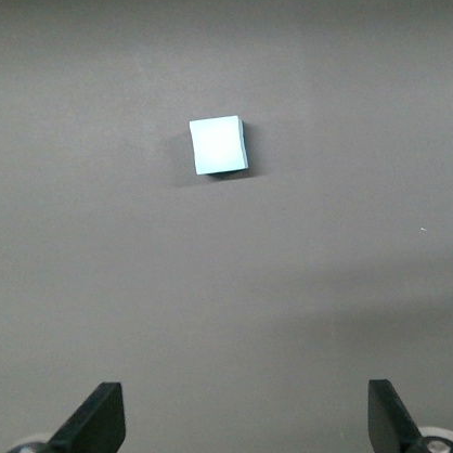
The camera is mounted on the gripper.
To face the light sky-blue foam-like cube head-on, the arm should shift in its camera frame up.
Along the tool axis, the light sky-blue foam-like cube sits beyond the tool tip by 35.7 centimetres.
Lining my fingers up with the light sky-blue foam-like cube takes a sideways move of 5.9 centimetres left.
